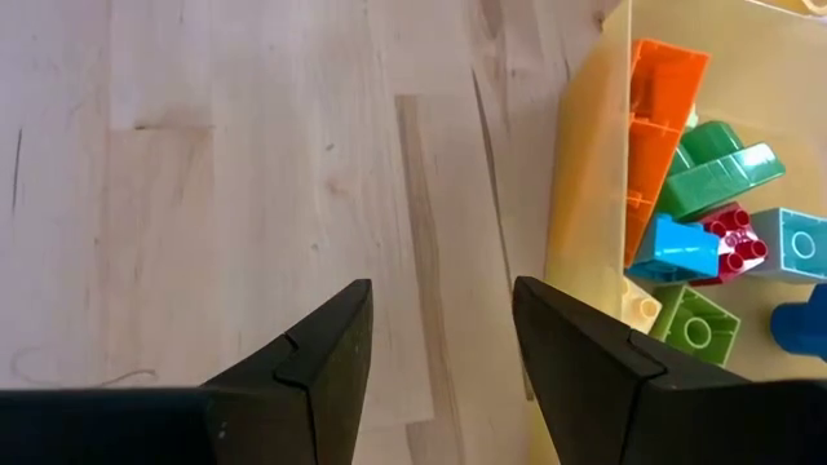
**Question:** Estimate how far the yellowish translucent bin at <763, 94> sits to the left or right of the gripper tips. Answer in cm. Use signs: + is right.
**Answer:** 18.5

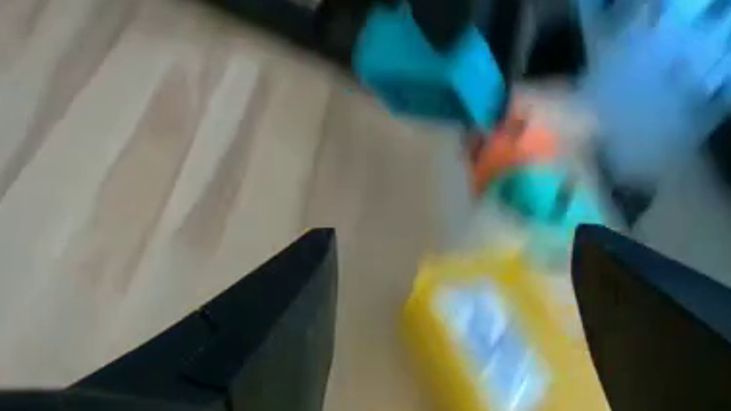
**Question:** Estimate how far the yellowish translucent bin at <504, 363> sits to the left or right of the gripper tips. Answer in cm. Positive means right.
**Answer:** 5.4

